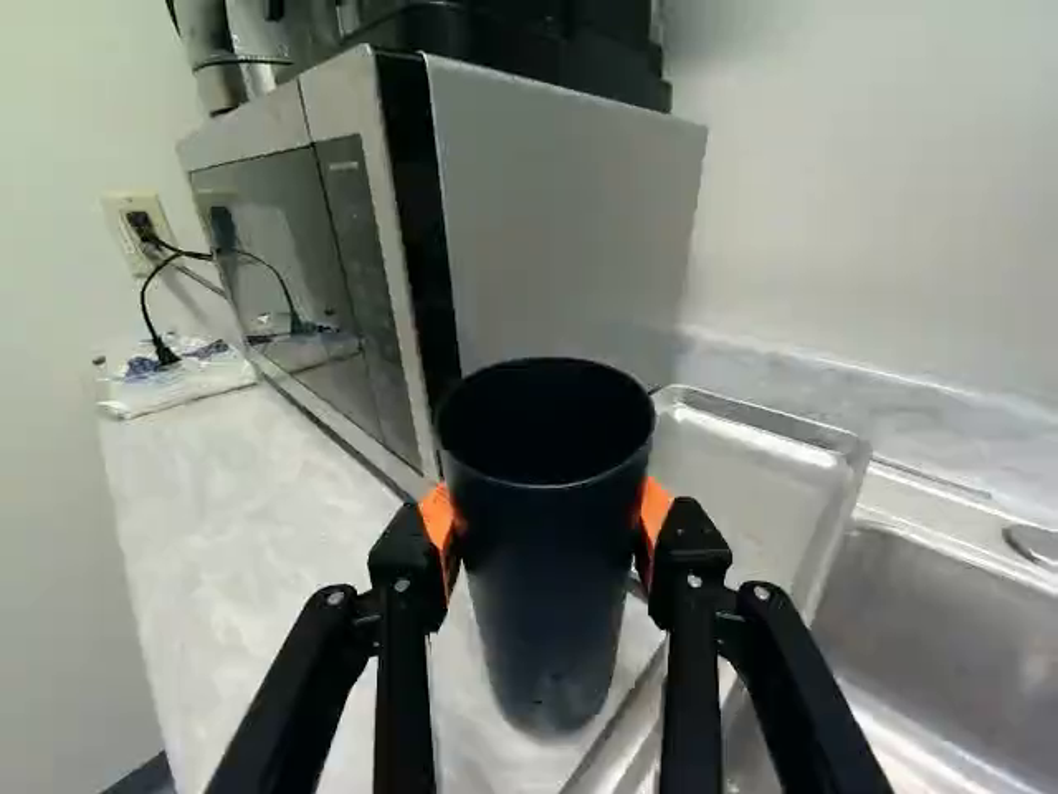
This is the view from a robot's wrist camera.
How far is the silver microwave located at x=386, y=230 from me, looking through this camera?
about 8.7 inches
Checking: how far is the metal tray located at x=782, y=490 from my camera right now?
about 15.9 inches
